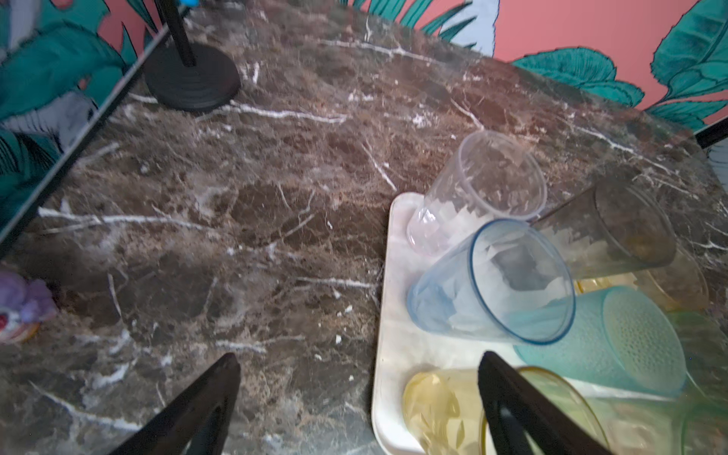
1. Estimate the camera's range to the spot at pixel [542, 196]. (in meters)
That's 0.218 meters.
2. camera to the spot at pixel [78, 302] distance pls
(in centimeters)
Estimated at 23.5 centimeters.
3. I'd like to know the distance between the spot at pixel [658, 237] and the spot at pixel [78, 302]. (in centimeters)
It comes to 53.6 centimeters.
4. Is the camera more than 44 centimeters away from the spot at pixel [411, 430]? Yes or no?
no
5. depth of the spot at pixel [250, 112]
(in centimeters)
Approximately 36.0 centimeters.
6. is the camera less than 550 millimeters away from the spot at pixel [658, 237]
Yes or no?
yes
